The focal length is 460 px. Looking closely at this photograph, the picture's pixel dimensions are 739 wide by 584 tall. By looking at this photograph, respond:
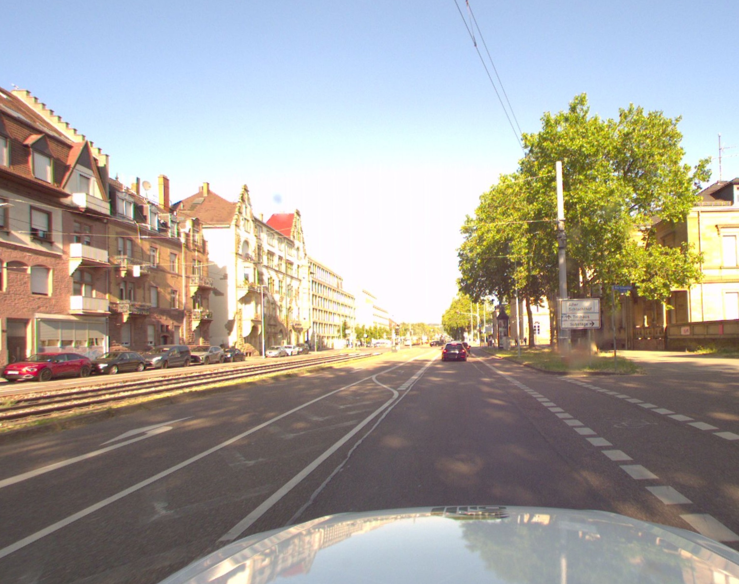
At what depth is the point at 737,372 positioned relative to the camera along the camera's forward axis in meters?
12.0

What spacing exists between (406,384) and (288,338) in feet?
212

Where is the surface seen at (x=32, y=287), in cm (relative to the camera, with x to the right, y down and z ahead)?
(-2050, -4, 3422)

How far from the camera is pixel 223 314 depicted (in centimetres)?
6030

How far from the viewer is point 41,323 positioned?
34.4 metres

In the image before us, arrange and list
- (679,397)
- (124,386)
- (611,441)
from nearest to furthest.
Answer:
(611,441) < (679,397) < (124,386)

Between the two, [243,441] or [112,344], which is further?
[112,344]

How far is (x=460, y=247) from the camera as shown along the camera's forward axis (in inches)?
2061

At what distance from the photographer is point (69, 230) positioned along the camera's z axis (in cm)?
3726

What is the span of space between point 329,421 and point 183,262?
45.3 meters

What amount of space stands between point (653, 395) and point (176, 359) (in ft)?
120

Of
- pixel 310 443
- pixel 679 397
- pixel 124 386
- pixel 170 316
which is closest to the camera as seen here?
pixel 310 443

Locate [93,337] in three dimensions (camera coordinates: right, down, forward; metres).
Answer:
(-19.43, 3.48, 38.46)

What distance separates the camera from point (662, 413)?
7.19 m

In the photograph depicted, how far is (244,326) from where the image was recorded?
201 feet

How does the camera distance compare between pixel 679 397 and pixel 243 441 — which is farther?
pixel 679 397

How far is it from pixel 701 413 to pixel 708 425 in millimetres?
1026

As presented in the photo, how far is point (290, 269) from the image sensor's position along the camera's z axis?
267 feet

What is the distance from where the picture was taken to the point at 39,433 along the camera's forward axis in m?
8.49

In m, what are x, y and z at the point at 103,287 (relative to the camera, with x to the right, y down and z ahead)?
(-19.33, -0.10, 39.99)

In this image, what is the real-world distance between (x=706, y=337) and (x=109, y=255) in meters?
42.5

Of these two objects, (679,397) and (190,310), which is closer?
(679,397)

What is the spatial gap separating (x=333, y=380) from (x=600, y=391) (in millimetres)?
10241
